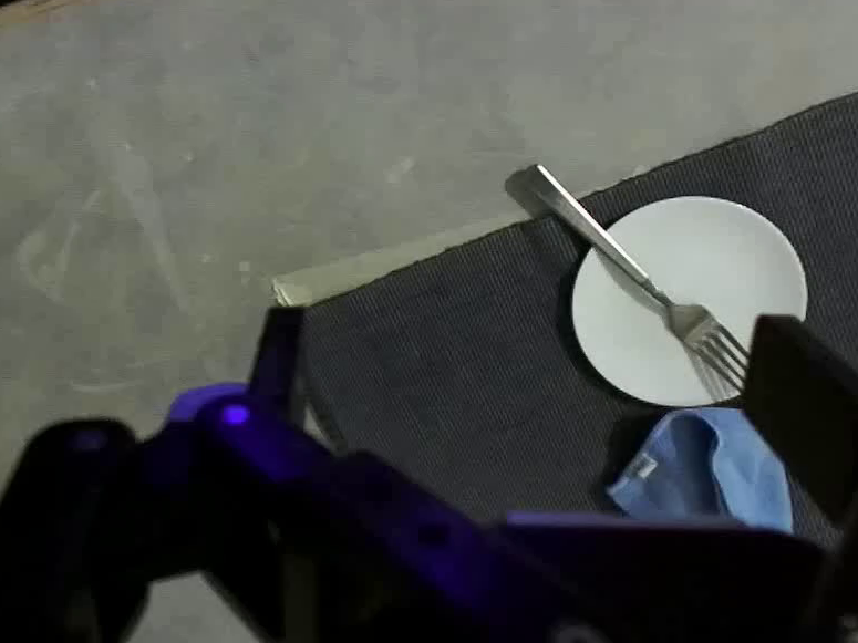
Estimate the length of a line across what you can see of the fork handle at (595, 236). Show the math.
Real size ~ 12.6 cm
Endpoints: (528, 169), (666, 307)
Size in the image = sqrt((666 - 528)**2 + (307 - 169)**2) = 195 px
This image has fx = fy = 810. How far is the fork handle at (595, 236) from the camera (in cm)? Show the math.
Distance from the camera = focal length * real size / size in the image = 810 * 12.6 / 195 = 52.3 cm
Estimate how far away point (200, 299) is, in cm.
58.9
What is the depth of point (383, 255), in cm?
55.7
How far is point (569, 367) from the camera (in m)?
0.55
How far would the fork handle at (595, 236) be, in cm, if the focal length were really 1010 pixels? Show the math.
Distance from the camera = focal length * real size / size in the image = 1010 * 12.6 / 195 = 65.3 cm
